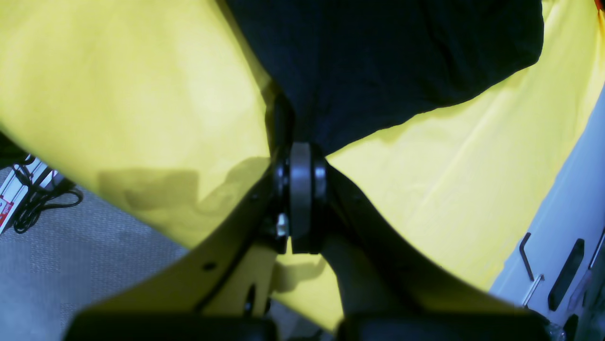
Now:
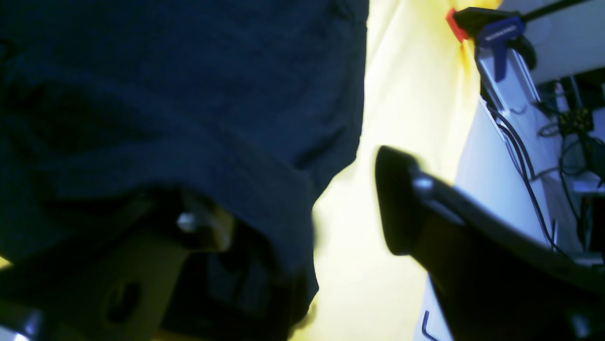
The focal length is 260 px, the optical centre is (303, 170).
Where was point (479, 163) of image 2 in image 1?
[602, 125]
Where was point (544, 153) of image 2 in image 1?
out of view
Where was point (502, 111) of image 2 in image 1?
out of view
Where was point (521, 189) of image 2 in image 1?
out of view
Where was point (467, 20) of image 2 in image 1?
out of view
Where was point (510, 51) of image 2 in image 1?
out of view
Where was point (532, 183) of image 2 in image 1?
out of view
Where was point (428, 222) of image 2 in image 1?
on the gripper
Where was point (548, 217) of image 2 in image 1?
out of view
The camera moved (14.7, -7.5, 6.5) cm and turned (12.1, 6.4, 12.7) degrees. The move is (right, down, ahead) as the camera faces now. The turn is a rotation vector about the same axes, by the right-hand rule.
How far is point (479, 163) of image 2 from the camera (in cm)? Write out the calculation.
Same point in image 1: (602, 125)
Lens distortion: too large to triangulate
Estimated depth ≈ 47.2 cm
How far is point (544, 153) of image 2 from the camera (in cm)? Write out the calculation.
Same point in image 1: out of view, so can't triangulate
Estimated depth ≈ 76.9 cm
